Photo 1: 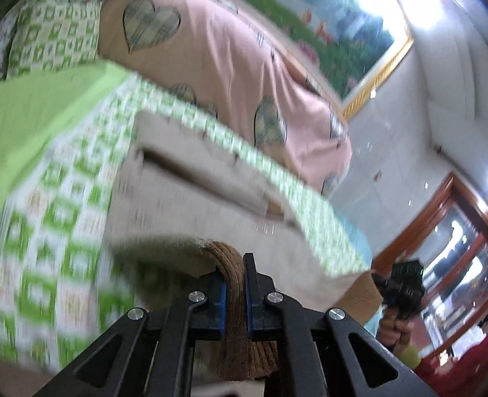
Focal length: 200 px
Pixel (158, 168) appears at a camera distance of thirty-three centimetres.
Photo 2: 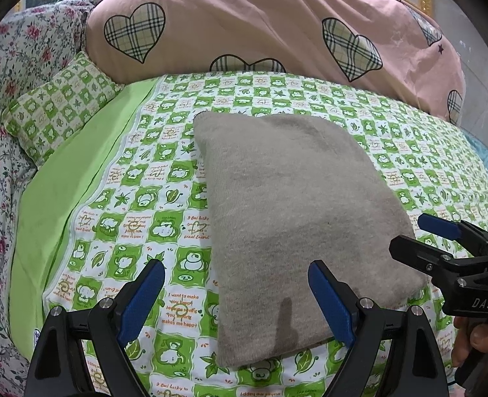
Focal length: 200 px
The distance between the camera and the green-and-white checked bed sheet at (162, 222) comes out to twenty-three centimetres.
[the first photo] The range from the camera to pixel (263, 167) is seventy-five centimetres.
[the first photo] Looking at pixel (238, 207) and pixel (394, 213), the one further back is pixel (394, 213).
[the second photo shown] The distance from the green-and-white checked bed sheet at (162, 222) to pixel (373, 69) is sixty-five centimetres.
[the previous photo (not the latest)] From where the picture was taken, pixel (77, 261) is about fourteen centimetres away.
